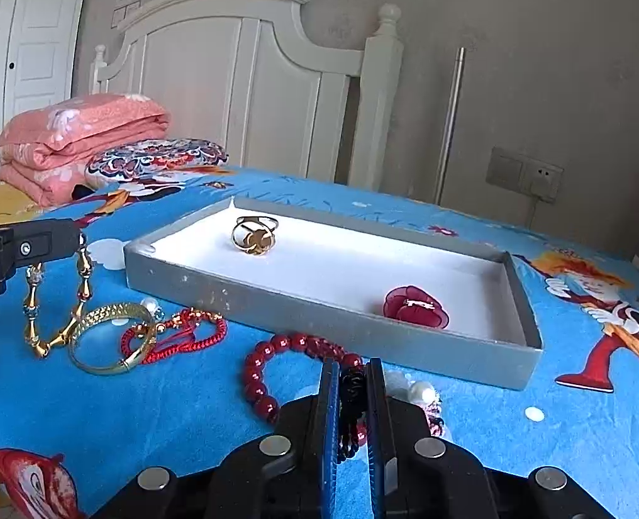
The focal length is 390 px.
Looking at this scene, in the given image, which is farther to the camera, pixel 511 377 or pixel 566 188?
pixel 566 188

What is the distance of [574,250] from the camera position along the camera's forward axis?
518 mm

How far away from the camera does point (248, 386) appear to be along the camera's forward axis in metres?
0.191

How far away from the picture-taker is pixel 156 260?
10.07 inches

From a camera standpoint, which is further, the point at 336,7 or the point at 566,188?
the point at 336,7

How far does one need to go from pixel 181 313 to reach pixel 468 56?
87.7 centimetres

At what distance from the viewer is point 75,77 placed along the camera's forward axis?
5.840 feet

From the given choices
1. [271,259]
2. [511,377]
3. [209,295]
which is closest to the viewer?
[511,377]

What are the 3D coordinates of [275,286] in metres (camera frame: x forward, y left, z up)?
(0.304, 0.034, -0.021)

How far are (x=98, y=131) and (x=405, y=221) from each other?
1.063 meters

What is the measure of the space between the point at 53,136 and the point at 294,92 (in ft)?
2.436

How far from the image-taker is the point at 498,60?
757mm

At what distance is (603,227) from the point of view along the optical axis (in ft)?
2.384

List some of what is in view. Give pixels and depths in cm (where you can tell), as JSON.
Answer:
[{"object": "blue blanket", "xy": [599, 458], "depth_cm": 15.4}, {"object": "gold chain", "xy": [57, 301]}, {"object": "dark beaded string", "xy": [351, 421]}]

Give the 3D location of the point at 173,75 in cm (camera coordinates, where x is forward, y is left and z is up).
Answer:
(125.8, 55.2, 68.2)

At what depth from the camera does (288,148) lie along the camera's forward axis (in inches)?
42.44

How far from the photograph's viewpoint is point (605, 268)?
46.3 centimetres

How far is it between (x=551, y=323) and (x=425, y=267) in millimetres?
130
